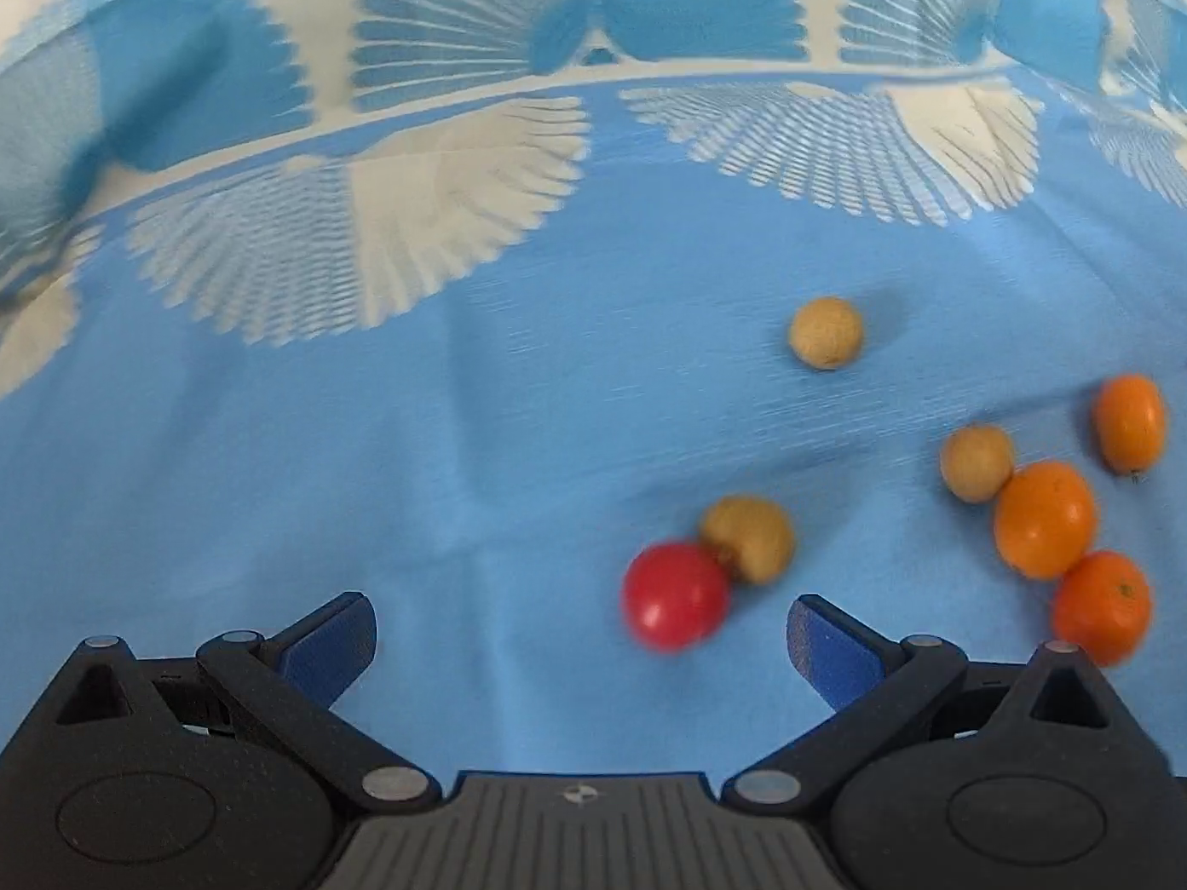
The small red tomato at (x=677, y=590) measures 3 cm across.
Seen from the camera, the small red tomato at (x=677, y=590) lies at a depth of 17 cm.
